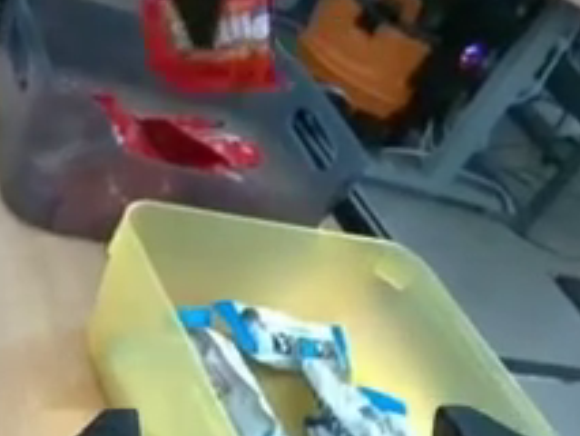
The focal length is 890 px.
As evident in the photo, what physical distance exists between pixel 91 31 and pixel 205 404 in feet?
1.086

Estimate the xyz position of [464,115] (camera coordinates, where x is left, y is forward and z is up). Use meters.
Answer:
(-0.586, 3.128, 0.341)

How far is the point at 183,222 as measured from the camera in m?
0.392

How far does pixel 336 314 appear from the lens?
1.602 ft

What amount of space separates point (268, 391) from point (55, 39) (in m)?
0.268

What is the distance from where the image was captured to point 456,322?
1.496 ft

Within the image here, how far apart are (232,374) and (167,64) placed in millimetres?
168

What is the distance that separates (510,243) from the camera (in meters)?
3.319

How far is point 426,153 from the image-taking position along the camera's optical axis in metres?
3.337

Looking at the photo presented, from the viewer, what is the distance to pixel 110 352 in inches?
14.40

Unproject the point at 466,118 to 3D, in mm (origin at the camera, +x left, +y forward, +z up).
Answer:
(-594, 3119, 330)

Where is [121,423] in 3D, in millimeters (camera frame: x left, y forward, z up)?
(19, 99, -23)

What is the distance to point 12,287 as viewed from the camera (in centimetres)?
39.3

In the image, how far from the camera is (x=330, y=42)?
3.123 meters

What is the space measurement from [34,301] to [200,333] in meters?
0.077

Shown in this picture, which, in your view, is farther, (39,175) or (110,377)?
(39,175)

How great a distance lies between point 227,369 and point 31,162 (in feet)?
0.459

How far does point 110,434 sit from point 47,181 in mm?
348

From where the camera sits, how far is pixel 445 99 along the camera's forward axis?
10.944 ft
